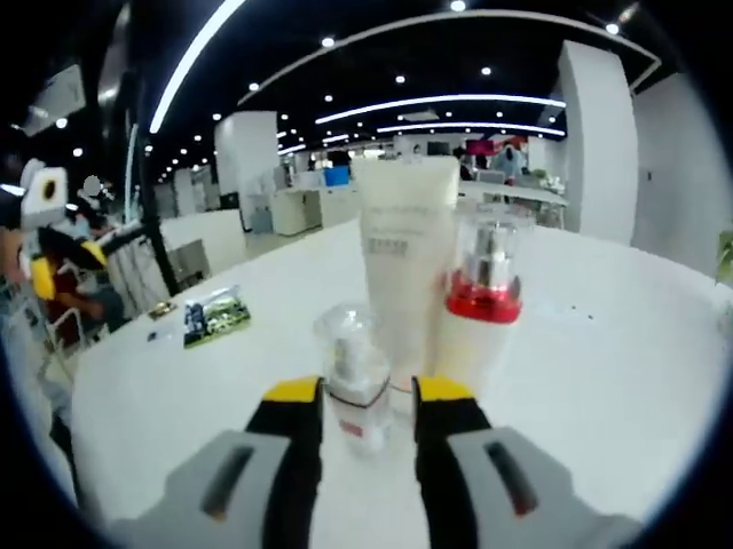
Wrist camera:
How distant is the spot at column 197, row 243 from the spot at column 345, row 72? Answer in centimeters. Somewhere around 353.7 cm.
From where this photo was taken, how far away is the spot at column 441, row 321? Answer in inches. Somewhere near 4.5 in.
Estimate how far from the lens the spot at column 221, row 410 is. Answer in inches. It's 6.8 in away.
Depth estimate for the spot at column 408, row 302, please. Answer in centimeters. Estimated at 12.3 cm.
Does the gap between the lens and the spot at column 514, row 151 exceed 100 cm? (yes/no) Yes
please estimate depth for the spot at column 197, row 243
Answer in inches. Its depth is about 60.8 in.
